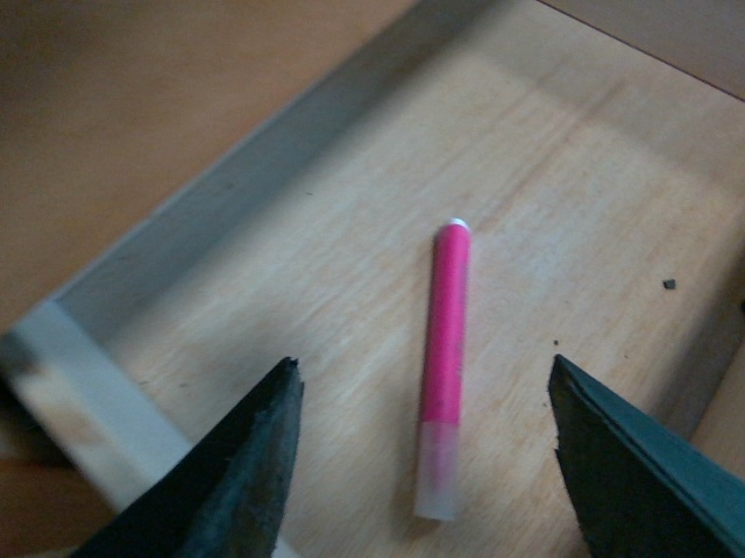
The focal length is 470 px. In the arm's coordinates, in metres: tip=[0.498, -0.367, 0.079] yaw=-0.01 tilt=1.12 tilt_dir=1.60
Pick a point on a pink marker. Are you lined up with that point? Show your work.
Pink marker: pixel (444, 360)
Where the gripper would land if it went straight down: (410, 472)
Error right in the picture ≈ 0.015 m
Error up in the picture ≈ 0.041 m
Picture right, in the arm's axes = (cos(yaw), sin(yaw)) = (cos(-0.01), sin(-0.01)) = (1.000, -0.010)
Picture up, in the arm's axes = (-sin(yaw), cos(yaw)) = (0.010, 1.000)
Move = error right * picture right + error up * picture up = 0.015 * (1.000, -0.010) + 0.041 * (0.010, 1.000) = (0.015, 0.041) m
New position = tip + move = (0.498, -0.367) + (0.015, 0.041) = (0.513, -0.326) m
Length of the move = sqrt(0.015^2 + 0.041^2) = 0.044 m
Lined up (within 0.02 m)? 0.044 >= 0.02, so no
